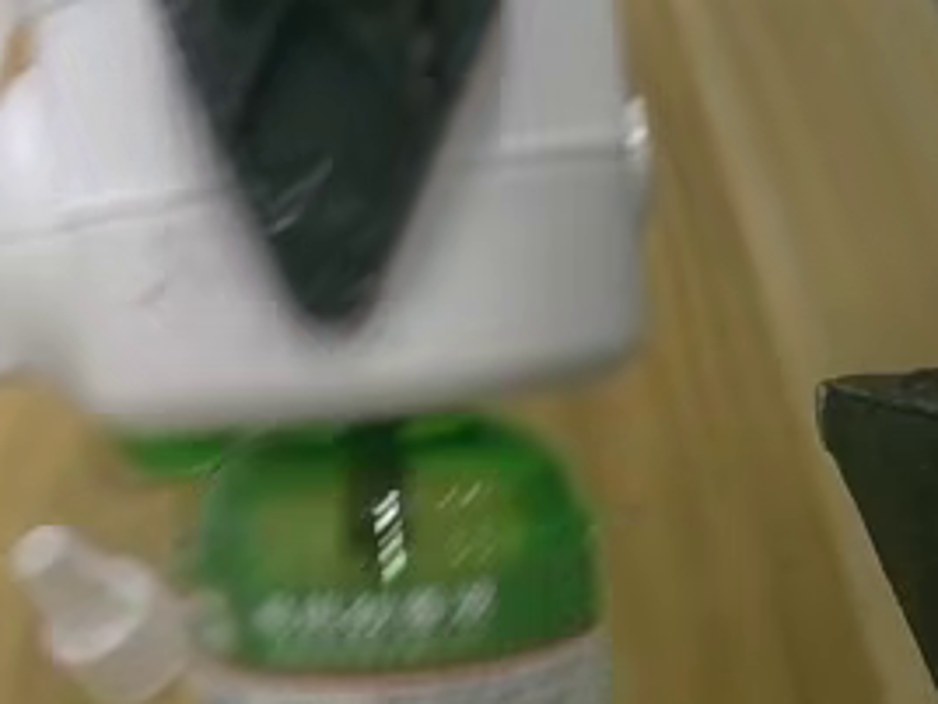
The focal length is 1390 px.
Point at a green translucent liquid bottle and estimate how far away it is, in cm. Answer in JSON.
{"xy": [404, 653], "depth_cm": 11.9}
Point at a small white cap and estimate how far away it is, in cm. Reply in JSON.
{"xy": [117, 635], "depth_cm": 30.0}
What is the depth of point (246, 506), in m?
0.120
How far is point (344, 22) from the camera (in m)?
0.098
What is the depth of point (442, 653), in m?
0.119
